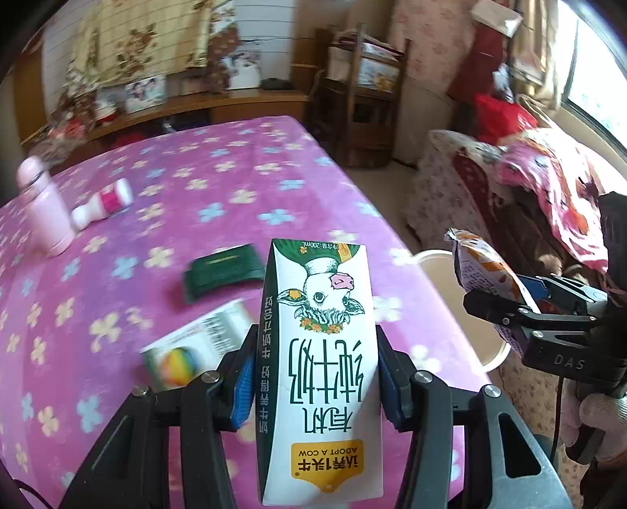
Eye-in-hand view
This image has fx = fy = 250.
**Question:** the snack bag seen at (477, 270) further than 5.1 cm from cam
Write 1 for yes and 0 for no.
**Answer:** 1

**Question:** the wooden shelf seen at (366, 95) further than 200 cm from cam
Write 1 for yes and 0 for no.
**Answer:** 0

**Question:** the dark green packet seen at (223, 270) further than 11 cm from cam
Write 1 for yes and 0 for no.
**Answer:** 1

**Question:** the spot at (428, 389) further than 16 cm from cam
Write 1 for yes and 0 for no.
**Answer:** 0

